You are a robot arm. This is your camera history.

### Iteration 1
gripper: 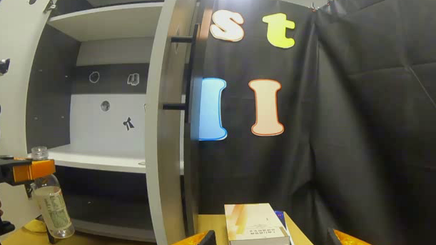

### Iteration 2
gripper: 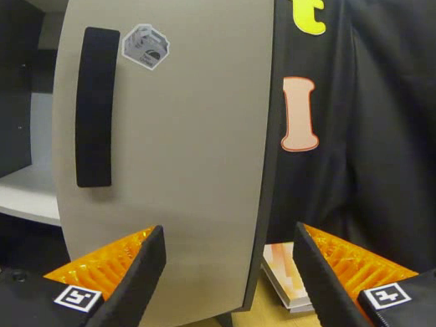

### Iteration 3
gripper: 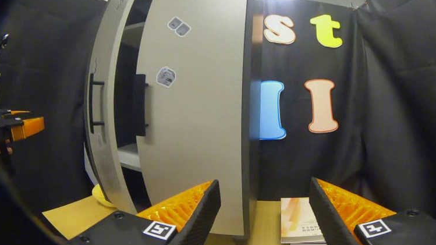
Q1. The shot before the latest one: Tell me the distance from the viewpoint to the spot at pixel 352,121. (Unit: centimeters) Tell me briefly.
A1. 99.7 cm or so.

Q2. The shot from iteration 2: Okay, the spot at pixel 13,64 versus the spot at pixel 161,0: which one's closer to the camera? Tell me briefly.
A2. That's the spot at pixel 161,0.

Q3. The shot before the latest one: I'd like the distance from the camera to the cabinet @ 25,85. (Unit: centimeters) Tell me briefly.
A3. Roughly 50.5 cm.

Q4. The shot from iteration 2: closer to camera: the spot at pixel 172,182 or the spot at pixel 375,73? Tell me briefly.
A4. The spot at pixel 172,182 is nearer the lens.

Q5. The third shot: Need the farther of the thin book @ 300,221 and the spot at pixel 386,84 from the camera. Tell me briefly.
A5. The spot at pixel 386,84 is the more distant one.

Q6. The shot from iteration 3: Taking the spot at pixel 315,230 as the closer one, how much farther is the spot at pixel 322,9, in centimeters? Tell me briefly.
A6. 38.7 cm farther.

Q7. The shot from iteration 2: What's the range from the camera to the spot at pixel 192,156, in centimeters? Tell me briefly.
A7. Somewhere near 31.5 cm.

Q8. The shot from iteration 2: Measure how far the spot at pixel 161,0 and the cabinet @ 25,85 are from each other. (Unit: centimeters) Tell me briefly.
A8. approx 49.0 cm

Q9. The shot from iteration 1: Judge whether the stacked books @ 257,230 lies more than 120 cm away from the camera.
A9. No.

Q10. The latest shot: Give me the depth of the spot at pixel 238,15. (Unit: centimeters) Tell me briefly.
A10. About 33.7 cm.

